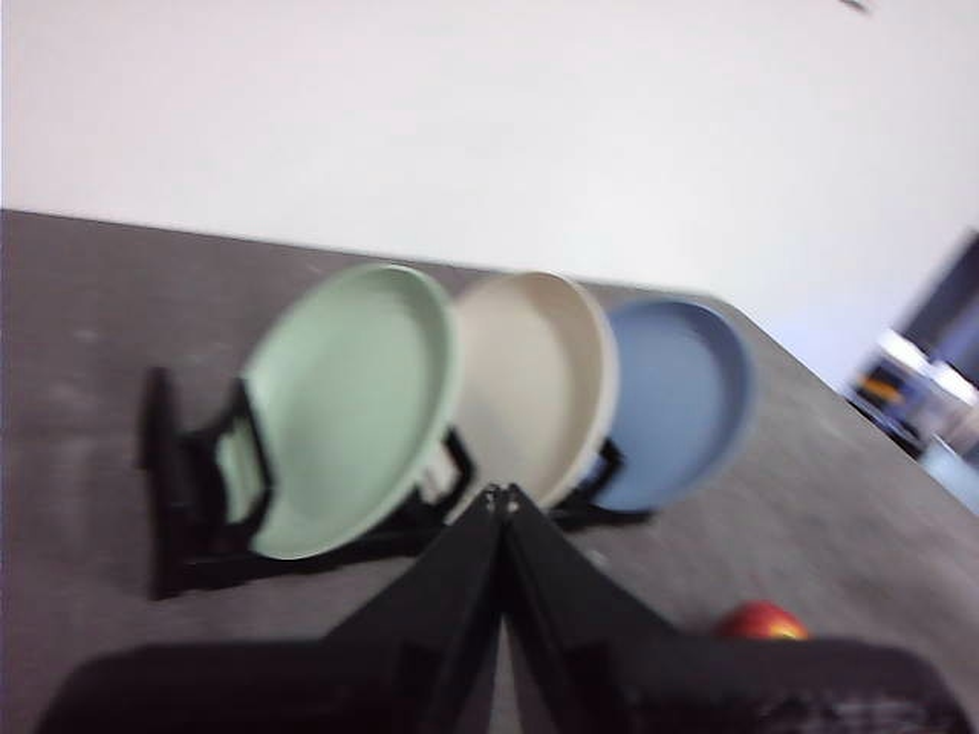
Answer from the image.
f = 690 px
Measuring the gap starting at the gripper and ending at the apple, which direction would the ruler point, from the camera's view, left or right?
1) left
2) right
Answer: 2
Quick one, camera's view: which side of the apple is closer to the gripper, right or left?
1) right
2) left
Answer: 2
